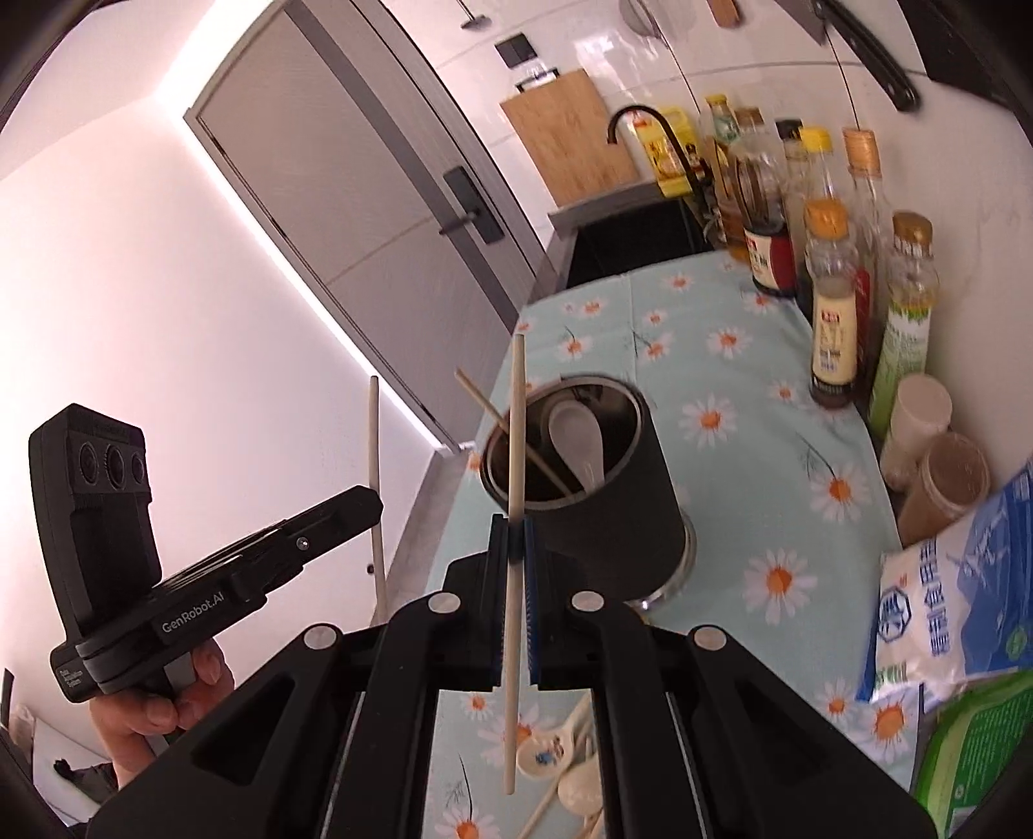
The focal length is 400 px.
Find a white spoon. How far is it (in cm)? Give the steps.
Pixel: (575, 432)
Edge pixels: (560, 456), (600, 430)
Apparent span = √((600 − 560)² + (456 − 430)²) = 48 px
Physical span ≈ 3.5 cm
Distance from the camera = focal length × physical span / apparent span = 400 × 3.5 / 48 = 29.2 cm
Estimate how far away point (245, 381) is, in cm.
119.1
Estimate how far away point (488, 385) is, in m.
1.68
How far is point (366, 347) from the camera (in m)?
1.63
